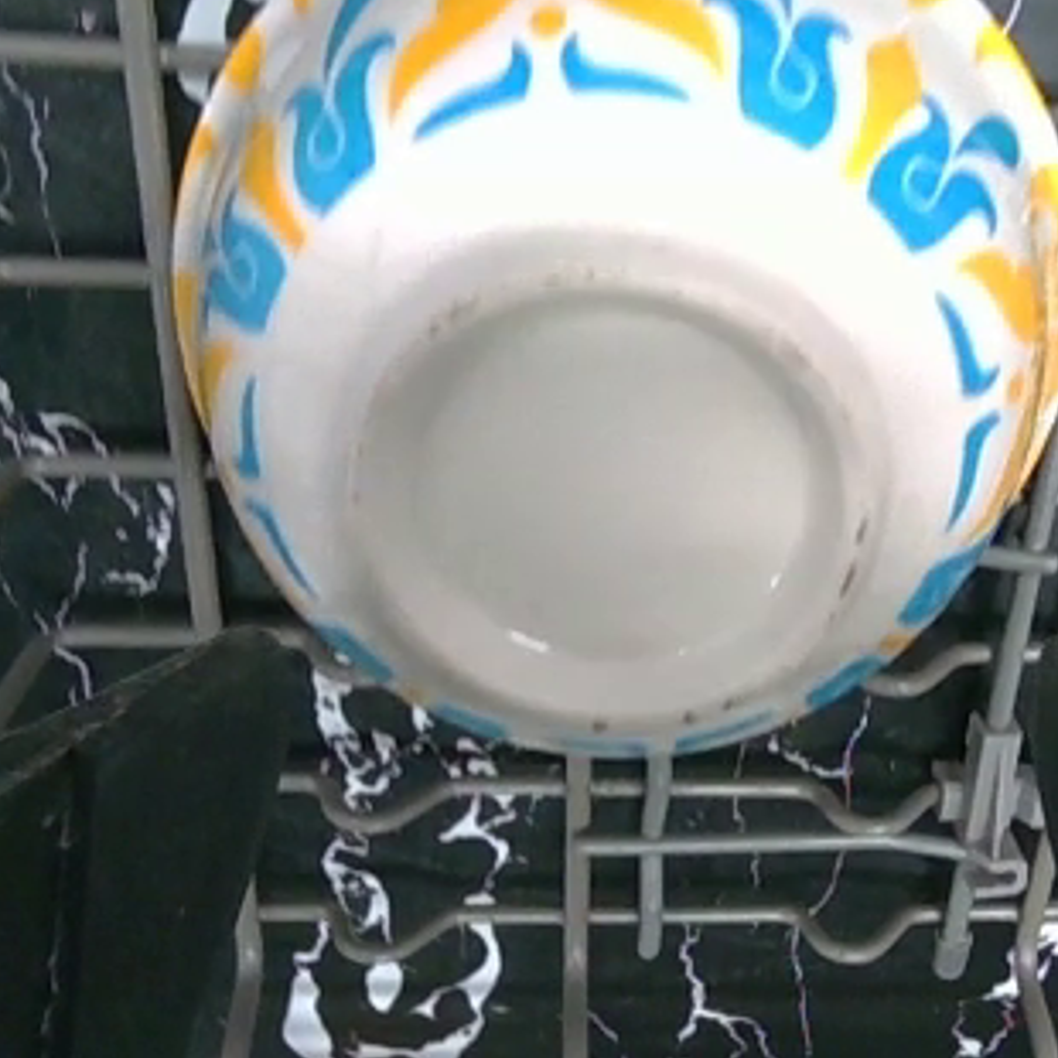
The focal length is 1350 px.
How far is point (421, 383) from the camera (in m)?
0.131
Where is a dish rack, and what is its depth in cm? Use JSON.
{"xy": [984, 813], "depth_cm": 23.2}
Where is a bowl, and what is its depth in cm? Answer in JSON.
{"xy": [629, 216], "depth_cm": 12.7}
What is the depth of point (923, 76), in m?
0.144
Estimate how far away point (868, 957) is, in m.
0.257
